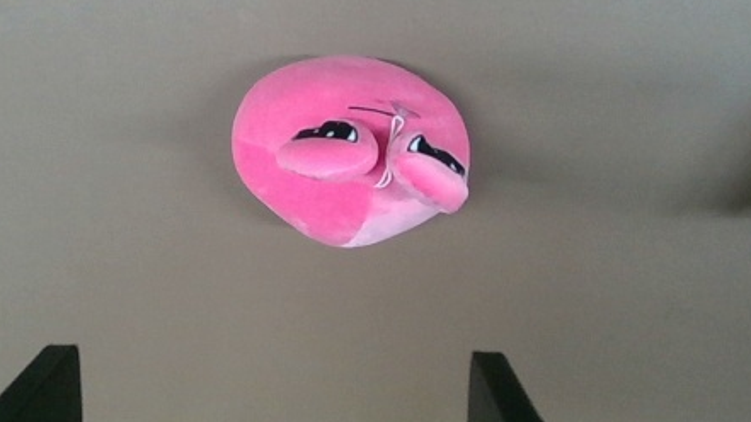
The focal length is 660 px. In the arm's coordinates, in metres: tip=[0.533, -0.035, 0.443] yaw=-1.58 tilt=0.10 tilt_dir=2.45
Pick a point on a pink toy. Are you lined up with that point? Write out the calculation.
Pink toy: pixel (351, 145)
Going straight down, the gripper lands at: (324, 179)
Error right in the image ≈ 0.017 m
Error up in the image ≈ 0.021 m
Image right, in the arm's axes = (cos(yaw), sin(yaw)) = (cos(-1.58), sin(-1.58)) = (-0.009, -1.000)
Image up, in the arm's axes = (-sin(yaw), cos(yaw)) = (1.000, -0.009)
Move = error right × image right + error up × image up = 0.017 × (-0.009, -1.000) + 0.021 × (1.000, -0.009) = (0.021, -0.017) m
New position = tip + move = (0.533, -0.035) + (0.021, -0.017) = (0.554, -0.052) m
Distance to move = √(0.021² + (-0.017)²) = 0.027 m
Lined up (within 0.02 m)? 0.027 ≥ 0.02, so no
